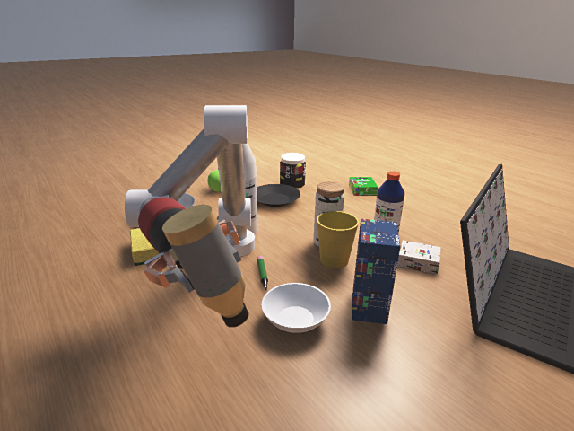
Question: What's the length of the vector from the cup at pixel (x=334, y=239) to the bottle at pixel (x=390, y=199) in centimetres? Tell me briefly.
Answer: I'd say 21.2 centimeters.

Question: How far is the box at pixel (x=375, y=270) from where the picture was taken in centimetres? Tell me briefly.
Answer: 66.2 centimeters, roughly.

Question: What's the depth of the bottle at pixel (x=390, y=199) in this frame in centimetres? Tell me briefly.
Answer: 94.3 centimeters from the camera.

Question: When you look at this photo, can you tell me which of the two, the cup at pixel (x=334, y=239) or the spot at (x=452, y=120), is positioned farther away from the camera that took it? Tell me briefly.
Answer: It's the spot at (x=452, y=120).

